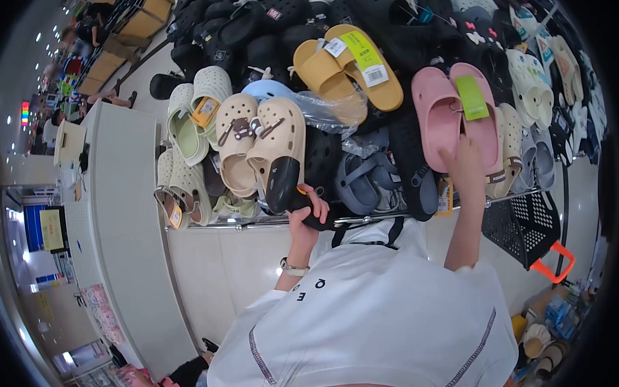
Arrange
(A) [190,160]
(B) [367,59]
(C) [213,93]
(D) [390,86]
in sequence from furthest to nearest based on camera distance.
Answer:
(A) [190,160] → (C) [213,93] → (D) [390,86] → (B) [367,59]

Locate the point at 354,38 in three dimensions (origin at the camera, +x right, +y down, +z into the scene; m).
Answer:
(0.104, -0.329, 0.355)

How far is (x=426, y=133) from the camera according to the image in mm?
373

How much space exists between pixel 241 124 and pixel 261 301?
1.238 feet

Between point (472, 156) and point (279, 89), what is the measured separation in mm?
464

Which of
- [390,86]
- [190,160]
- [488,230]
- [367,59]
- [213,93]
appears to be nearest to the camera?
[367,59]

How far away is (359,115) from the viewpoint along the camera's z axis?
45.2cm

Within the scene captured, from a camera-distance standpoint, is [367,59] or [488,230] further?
[488,230]

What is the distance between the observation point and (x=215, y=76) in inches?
19.60

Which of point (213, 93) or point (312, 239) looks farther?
point (213, 93)

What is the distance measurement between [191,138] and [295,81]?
33.9cm

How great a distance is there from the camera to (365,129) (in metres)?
0.533

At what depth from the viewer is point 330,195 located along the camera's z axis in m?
0.554

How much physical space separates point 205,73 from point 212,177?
332 mm

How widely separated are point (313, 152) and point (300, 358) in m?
0.418

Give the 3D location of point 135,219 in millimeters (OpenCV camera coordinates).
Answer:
(-1539, 242, 1389)

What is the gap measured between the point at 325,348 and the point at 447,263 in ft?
0.914

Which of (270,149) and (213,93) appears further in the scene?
(213,93)

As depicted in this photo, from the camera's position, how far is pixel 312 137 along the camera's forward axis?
483 millimetres

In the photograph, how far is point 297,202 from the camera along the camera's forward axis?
1.159 feet

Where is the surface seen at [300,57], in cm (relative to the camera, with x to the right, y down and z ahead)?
(-1.6, -32.2, 42.4)

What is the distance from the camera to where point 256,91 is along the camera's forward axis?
18.99 inches

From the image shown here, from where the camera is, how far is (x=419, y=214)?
46.0cm
